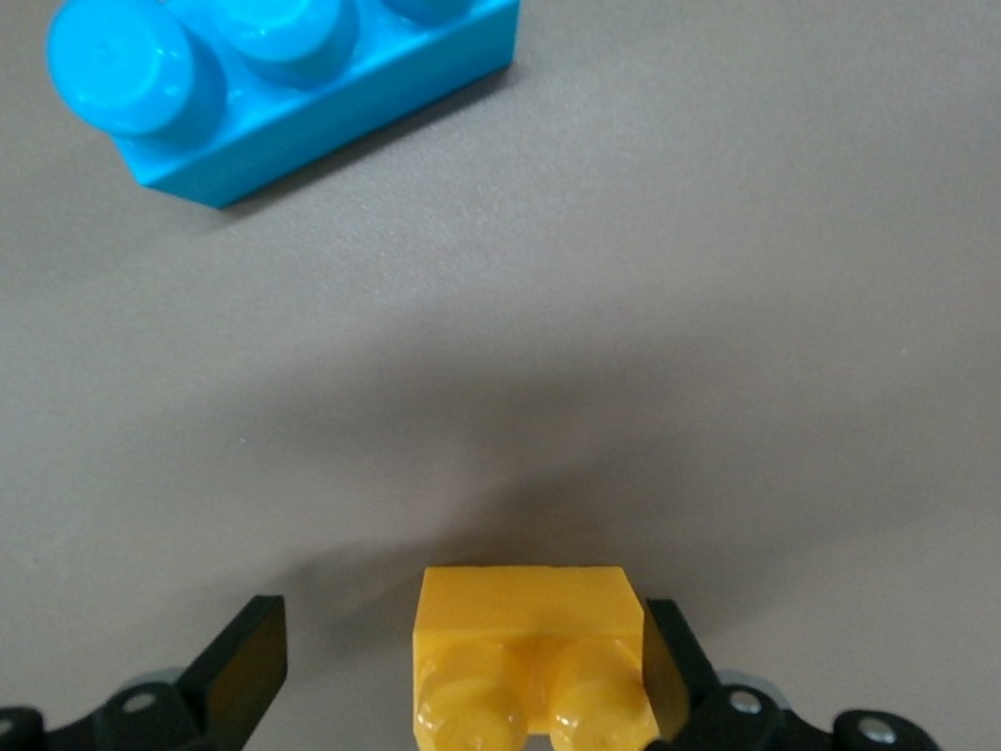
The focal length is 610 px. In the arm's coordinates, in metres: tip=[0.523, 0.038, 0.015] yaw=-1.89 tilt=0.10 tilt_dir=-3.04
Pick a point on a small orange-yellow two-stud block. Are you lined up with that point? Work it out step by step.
Small orange-yellow two-stud block: pixel (529, 659)
Spot straight below the gripper: (467, 611)
Offset right in the picture ≈ 0.015 m
Offset up in the picture ≈ -0.004 m
Picture right, in the arm's axes = (cos(yaw), sin(yaw)) = (cos(-1.89), sin(-1.89)) = (-0.314, -0.949)
Picture up, in the arm's axes = (-sin(yaw), cos(yaw)) = (0.949, -0.314)
Move = offset right × picture right + offset up × picture up = 0.015 × (-0.314, -0.949) + (-0.004) × (0.949, -0.314) = (-0.009, -0.013) m
New position = tip + move = (0.523, 0.038) + (-0.009, -0.013) = (0.514, 0.025) m
Length of the move = √((-0.009)² + (-0.013)²) = 0.016 m
Lined up (within 0.02 m)? 0.016 < 0.02, so yes
